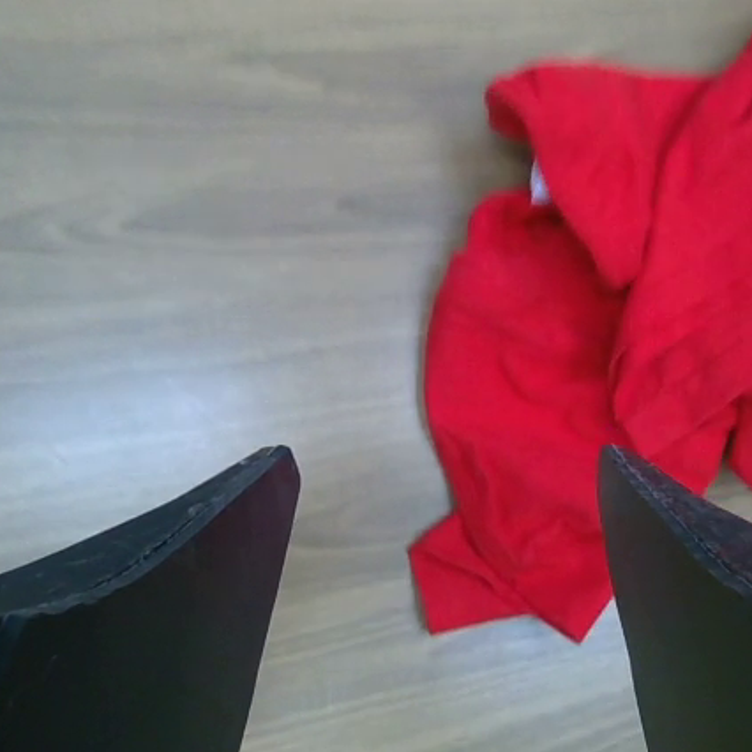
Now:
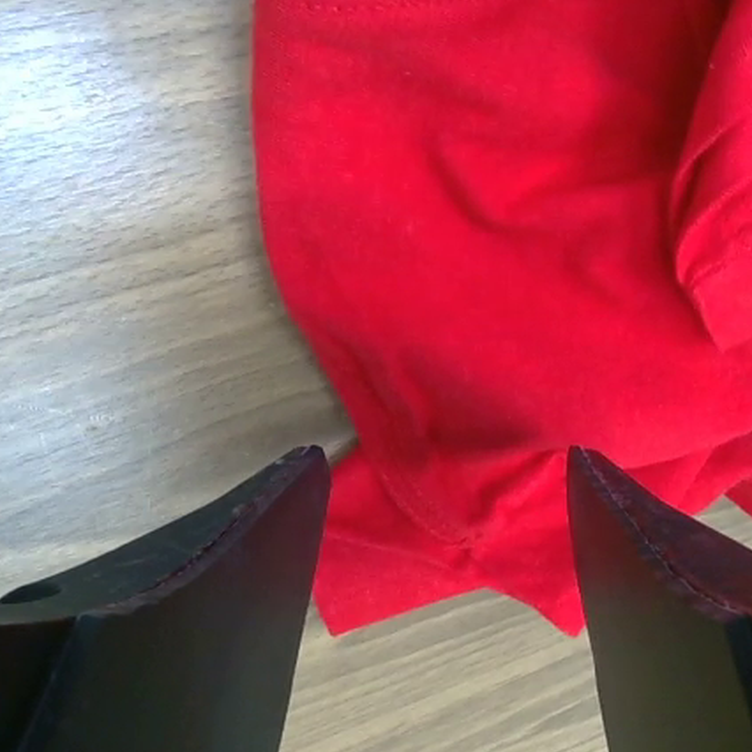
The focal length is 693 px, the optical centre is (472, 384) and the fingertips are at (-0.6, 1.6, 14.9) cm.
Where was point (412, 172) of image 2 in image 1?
[492, 370]
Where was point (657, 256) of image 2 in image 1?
[605, 414]
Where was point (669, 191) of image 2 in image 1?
[607, 376]
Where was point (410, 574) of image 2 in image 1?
[481, 596]
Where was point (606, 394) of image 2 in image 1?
[587, 484]
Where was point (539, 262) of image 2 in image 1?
[551, 417]
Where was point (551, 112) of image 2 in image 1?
[553, 347]
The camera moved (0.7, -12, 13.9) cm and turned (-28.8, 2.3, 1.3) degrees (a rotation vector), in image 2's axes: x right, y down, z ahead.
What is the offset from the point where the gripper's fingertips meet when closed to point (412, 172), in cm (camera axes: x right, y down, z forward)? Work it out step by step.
In image 1: (492, 370)
Lens distortion: small
Corrected for the turn = (492, 370) rotated by (28.8, -2.3, -1.3) degrees = (460, -16)
Shift in y = -16 - 172 = -188 px
Pixels from centre = -16 - 384 = -400 px
Depth = (focal length * move down - pixels from centre * move ahead) / shift = (693 * (-12) - (-400) * 13.9) / (-188) = (-8316 - (-5560)) / (-188) = -2756 / (-188) = 14.7 cm
Right of the camera = (x - centre x) * depth / focal length = (412 - 472) * 14.7 / 693 = -1.3 cm
Down from the camera = (y - centre y) * depth / focal length = (172 - 384) * 14.7 / 693 = -4.5 cm
Offset = (right, down, depth) - fingertips = (-1.3, -4.5, 14.7) - (-0.6, 1.6, 14.9) = (-0.7, -6.1, -0.2) cm
Would the fingertips close on that exact spot? no
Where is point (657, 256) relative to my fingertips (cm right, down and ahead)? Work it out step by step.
In image 1: (605, 414)
Lens distortion: small
Corrected for the turn = (605, 414) rotated by (28.8, -2.3, -1.3) degrees = (586, 39)
Shift in y = 39 - 256 = -217 px
Pixels from centre = 39 - 384 = -345 px
Depth = (focal length * move down - pixels from centre * move ahead) / shift = (693 * (-12) - (-345) * 13.9) / (-217) = (-8316 - (-4795.5)) / (-217) = -3520.5 / (-217) = 16.2 cm
Right of the camera = (x - centre x) * depth / focal length = (657 - 472) * 16.2 / 693 = 4.3 cm
Down from the camera = (y - centre y) * depth / focal length = (256 - 384) * 16.2 / 693 = -3.0 cm
Offset = (right, down, depth) - fingertips = (4.3, -3.0, 16.2) - (-0.6, 1.6, 14.9) = (4.9, -4.6, 1.3) cm
Would the fingertips close on that exact spot? no
